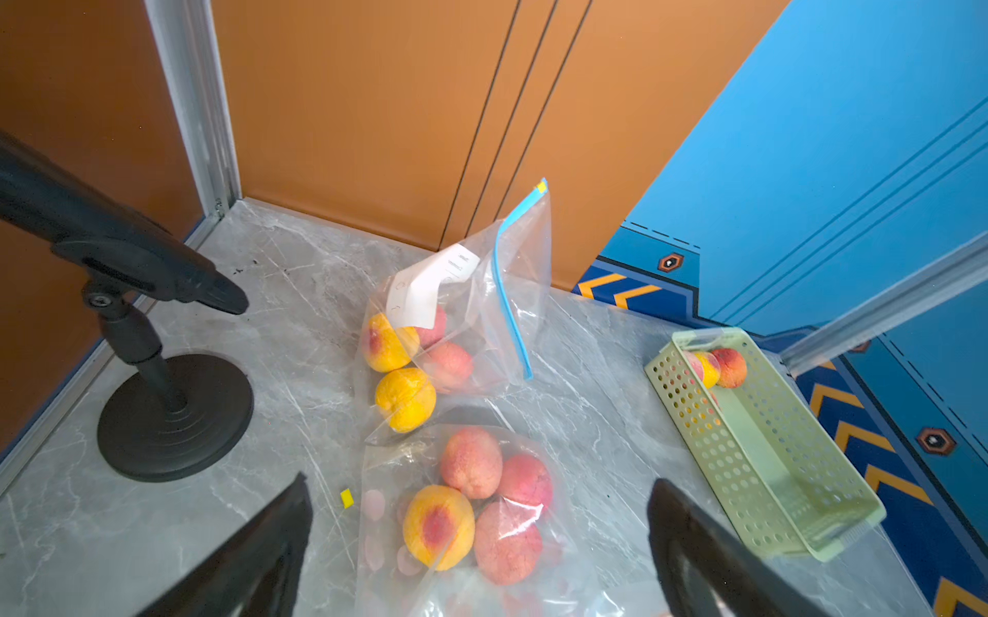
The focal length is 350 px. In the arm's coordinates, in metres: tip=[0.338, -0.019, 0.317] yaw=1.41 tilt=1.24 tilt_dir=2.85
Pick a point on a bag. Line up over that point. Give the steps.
Bag: pixel (468, 538)
Going straight down, the gripper lands at: (363, 596)
Gap right in the image ~ 0.080 m
Gap up in the image ~ 0.037 m
Image right, in the arm's axes = (cos(yaw), sin(yaw)) = (cos(1.41), sin(1.41)) = (0.160, 0.987)
Image up, in the arm's axes = (-sin(yaw), cos(yaw)) = (-0.987, 0.160)
Move = gap right * image right + gap up * image up = 0.080 * (0.160, 0.987) + 0.037 * (-0.987, 0.160) = (-0.024, 0.085) m
New position = tip + move = (0.338, -0.019) + (-0.024, 0.085) = (0.314, 0.066) m
Distance to move = sqrt((-0.024)**2 + 0.085**2) = 0.088 m
Lined up before moving (within 0.02 m)? 0.088 >= 0.02, so no
